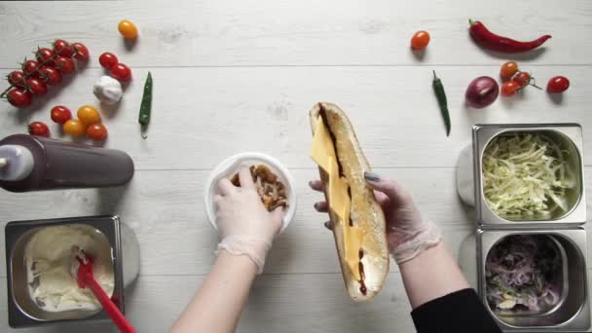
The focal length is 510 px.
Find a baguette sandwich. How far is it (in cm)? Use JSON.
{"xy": [350, 202], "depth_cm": 67.9}
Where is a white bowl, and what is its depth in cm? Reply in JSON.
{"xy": [234, 168], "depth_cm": 77.4}
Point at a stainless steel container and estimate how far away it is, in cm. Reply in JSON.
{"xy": [19, 271], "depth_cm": 72.2}
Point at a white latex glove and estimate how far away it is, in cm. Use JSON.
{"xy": [397, 219], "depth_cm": 72.8}
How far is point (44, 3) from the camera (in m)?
0.86
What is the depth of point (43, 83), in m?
0.84
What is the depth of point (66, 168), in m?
0.65
